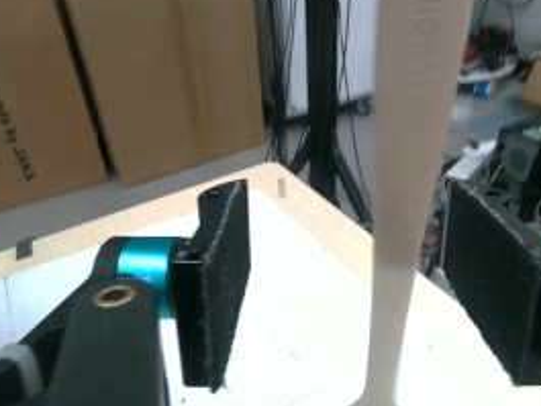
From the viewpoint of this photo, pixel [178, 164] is 2146 mm away.
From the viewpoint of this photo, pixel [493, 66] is 2807 mm away.
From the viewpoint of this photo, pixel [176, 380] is 463 mm away.
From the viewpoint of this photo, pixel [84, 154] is 2008 mm away.
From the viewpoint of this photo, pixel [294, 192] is 756 mm away.
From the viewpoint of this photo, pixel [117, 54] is 1790 mm away.
